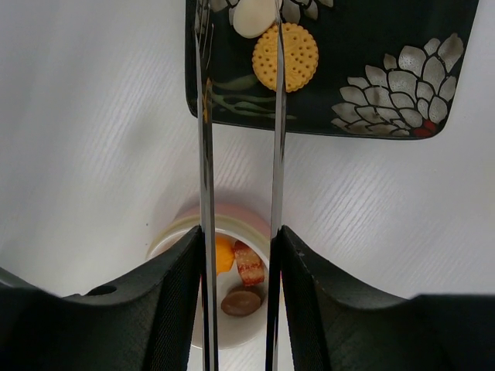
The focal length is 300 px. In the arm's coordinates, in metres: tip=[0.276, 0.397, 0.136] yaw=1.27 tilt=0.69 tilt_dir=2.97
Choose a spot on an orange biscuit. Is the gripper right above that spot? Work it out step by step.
Orange biscuit: pixel (299, 44)
Spot straight below the gripper: (256, 185)
Error right in the image ≈ 0.031 m
Error up in the image ≈ 0.108 m
Image right, in the arm's axes = (cos(yaw), sin(yaw)) = (cos(1.27), sin(1.27)) = (0.296, 0.955)
Image up, in the arm's axes = (-sin(yaw), cos(yaw)) = (-0.955, 0.296)
Move = error right × image right + error up × image up = 0.031 × (0.296, 0.955) + 0.108 × (-0.955, 0.296) = (-0.094, 0.062) m
Target = tip + move = (0.276, 0.397) + (-0.094, 0.062) = (0.182, 0.459) m
Length of the move = √((-0.094)² + 0.062²) = 0.113 m
Lined up (within 0.02 m)? 0.113 ≥ 0.02, so no
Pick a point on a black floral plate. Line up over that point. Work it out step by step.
Black floral plate: pixel (384, 83)
Spot straight below the gripper: (256, 185)
Error right in the image ≈ 0.096 m
Error up in the image ≈ 0.083 m
Image right, in the arm's axes = (cos(yaw), sin(yaw)) = (cos(1.27), sin(1.27)) = (0.296, 0.955)
Image up, in the arm's axes = (-sin(yaw), cos(yaw)) = (-0.955, 0.296)
Move = error right × image right + error up × image up = 0.096 × (0.296, 0.955) + 0.083 × (-0.955, 0.296) = (-0.051, 0.116) m
Target = tip + move = (0.276, 0.397) + (-0.051, 0.116) = (0.225, 0.513) m
Length of the move = √((-0.051)² + 0.116²) = 0.127 m
Lined up before moving (within 0.02 m)? 0.127 ≥ 0.02, so no
